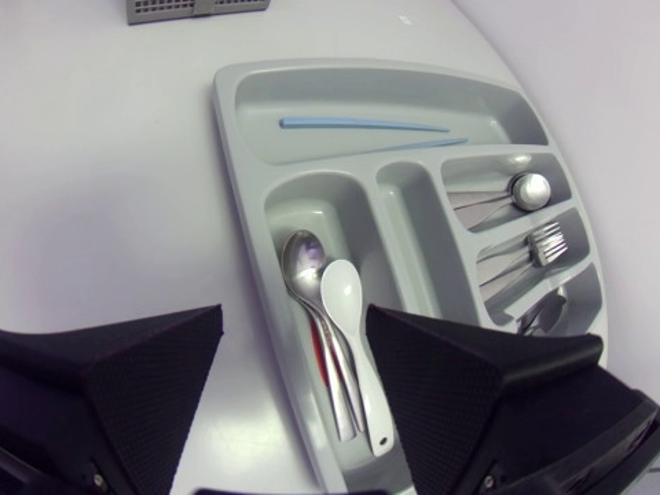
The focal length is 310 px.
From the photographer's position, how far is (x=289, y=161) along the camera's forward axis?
0.665ft

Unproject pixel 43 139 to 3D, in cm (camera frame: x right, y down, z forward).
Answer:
(-19.4, -7.2, 13.6)

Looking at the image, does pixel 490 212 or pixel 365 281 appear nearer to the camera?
pixel 365 281

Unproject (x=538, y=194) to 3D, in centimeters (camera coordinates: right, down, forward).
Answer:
(23.8, -5.6, 29.4)

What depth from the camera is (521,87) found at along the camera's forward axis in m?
0.454

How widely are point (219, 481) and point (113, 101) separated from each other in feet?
0.844

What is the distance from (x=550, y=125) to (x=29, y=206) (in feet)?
2.357

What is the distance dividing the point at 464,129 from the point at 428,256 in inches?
7.30

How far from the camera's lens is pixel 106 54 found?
0.169 m

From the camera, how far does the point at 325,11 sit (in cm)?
28.3

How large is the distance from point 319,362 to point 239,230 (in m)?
0.090

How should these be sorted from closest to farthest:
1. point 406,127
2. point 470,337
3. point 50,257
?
point 470,337, point 50,257, point 406,127

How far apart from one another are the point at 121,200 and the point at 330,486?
19.8cm

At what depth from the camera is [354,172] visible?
172 mm

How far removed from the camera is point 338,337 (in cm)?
17.8

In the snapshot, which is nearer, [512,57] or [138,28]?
[138,28]

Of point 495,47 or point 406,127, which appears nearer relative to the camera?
point 406,127

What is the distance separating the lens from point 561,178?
285 millimetres

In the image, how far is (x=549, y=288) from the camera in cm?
25.1

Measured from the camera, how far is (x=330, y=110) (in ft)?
0.749

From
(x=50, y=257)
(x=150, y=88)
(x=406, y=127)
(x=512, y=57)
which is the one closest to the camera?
(x=50, y=257)

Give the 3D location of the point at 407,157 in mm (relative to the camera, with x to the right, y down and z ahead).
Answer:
(50, -56, 187)

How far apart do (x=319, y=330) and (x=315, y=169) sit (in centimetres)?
9.0
